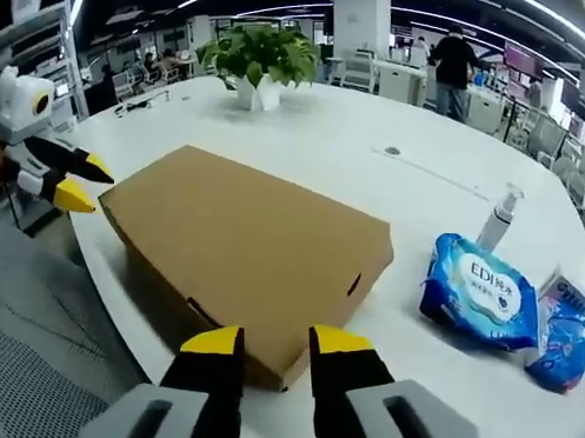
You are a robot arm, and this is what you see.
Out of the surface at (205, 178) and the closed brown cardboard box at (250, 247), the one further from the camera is the surface at (205, 178).
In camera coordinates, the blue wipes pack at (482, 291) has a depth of eight inches.
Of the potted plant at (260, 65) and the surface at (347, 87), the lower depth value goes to the potted plant at (260, 65).
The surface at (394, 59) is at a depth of one hundred seventy-one inches.
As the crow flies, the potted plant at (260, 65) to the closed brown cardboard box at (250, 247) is twenty-four inches.
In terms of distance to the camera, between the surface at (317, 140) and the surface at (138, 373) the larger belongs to the surface at (317, 140).
